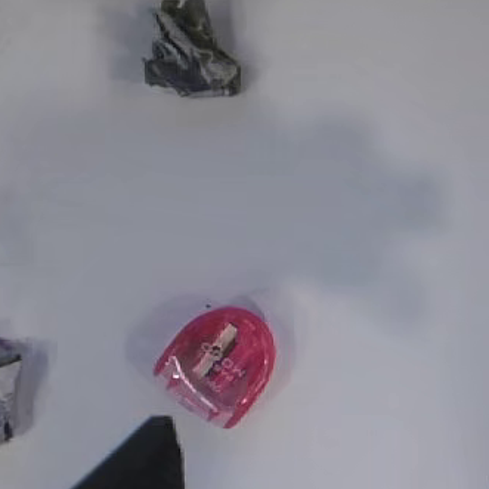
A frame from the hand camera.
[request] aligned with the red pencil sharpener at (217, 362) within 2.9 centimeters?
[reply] No.
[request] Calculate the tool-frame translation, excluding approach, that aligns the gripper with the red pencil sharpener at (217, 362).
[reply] 4.0 centimeters left, 5.9 centimeters down.
